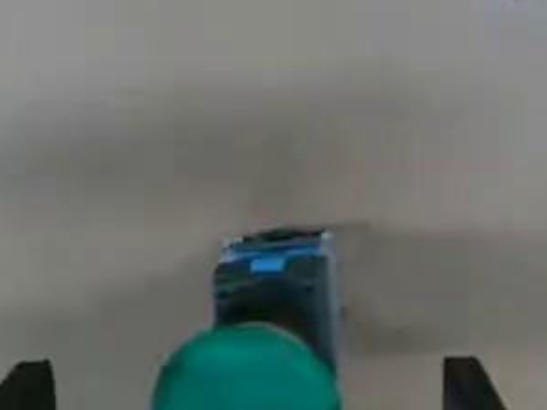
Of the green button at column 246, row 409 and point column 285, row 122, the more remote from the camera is point column 285, row 122.
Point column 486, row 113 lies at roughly 197 mm from the camera.
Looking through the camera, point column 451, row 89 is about 196 mm away.
